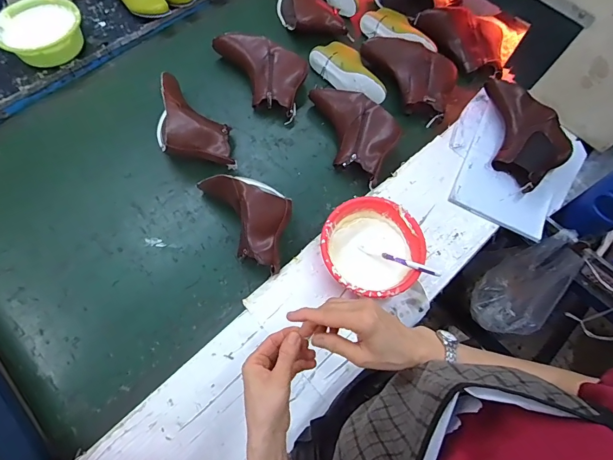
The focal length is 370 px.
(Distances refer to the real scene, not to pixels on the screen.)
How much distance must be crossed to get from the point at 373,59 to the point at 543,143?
1.499 feet

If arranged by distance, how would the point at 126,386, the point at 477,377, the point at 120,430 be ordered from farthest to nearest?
the point at 126,386 → the point at 120,430 → the point at 477,377

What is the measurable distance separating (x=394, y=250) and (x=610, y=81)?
592 millimetres

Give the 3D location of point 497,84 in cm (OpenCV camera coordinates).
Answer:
(44.5, -33.9, 85.3)

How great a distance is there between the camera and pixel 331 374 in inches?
25.69

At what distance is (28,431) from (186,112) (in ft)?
2.685

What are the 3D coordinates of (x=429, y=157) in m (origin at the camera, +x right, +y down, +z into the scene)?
(0.284, -0.168, 0.845)

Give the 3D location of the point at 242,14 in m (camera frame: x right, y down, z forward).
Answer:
(-0.185, -0.621, 1.054)

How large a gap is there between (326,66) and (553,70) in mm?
523

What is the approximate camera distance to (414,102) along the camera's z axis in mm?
885

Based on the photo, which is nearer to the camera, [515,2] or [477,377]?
[477,377]

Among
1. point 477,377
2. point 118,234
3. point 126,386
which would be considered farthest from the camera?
point 118,234

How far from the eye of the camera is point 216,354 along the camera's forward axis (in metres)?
0.648

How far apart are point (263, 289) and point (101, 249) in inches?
13.79

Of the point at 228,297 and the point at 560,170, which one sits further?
the point at 560,170

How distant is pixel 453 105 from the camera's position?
0.922 metres

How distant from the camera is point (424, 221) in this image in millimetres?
787

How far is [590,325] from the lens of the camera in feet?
2.919

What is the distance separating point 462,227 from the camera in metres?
0.781

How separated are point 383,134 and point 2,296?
84.3 centimetres

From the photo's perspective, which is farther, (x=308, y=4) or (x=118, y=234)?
(x=308, y=4)

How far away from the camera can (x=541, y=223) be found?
80.0 cm

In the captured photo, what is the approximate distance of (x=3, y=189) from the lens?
0.808 m
